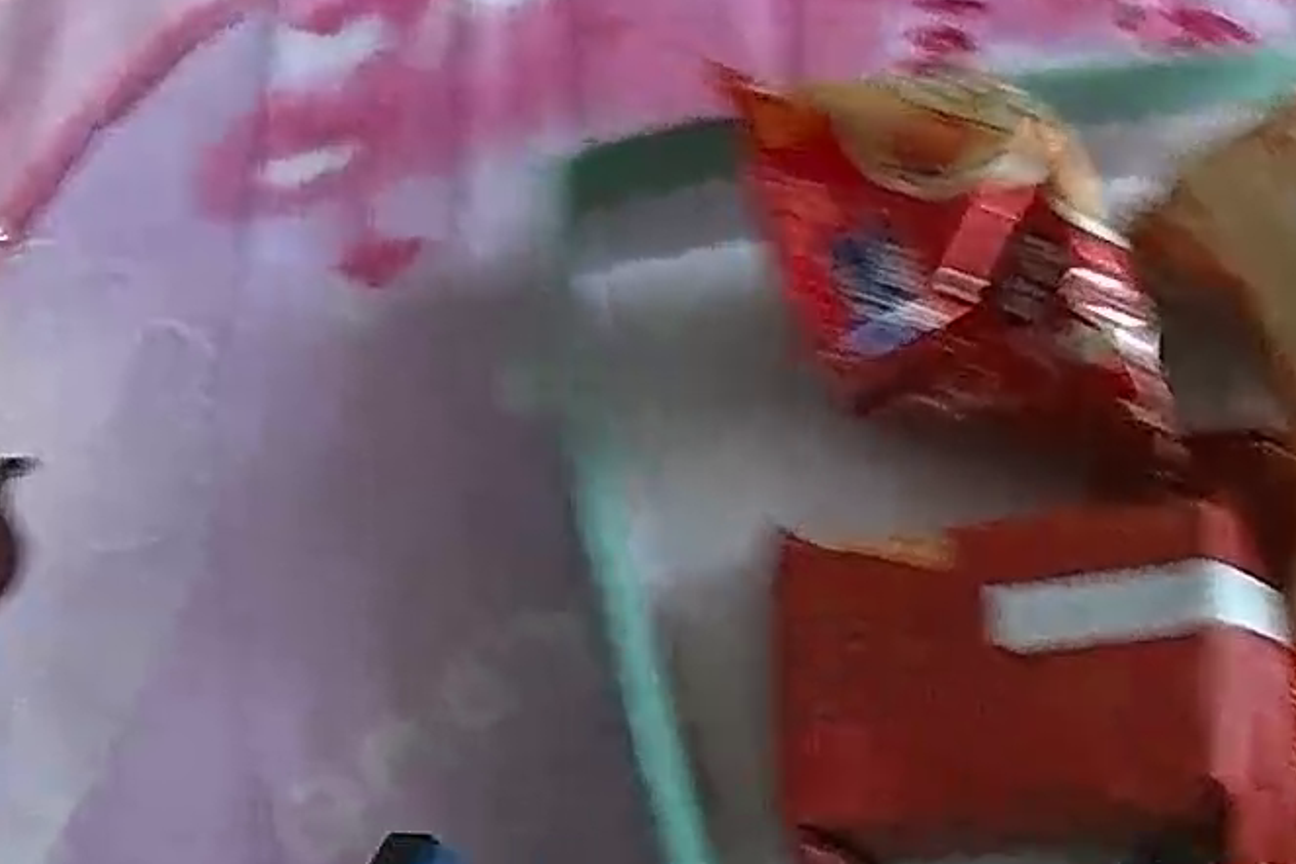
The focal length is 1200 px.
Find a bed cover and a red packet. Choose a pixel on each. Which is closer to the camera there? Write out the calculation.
Bed cover: pixel (259, 100), depth ~ 23.2 cm
Red packet: pixel (1083, 673), depth ~ 14.9 cm
Compare the depths: 14.9 < 23.2
Closer to the camera: red packet
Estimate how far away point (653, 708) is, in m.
0.15
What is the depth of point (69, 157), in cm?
22.5
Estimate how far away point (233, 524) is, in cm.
19.0
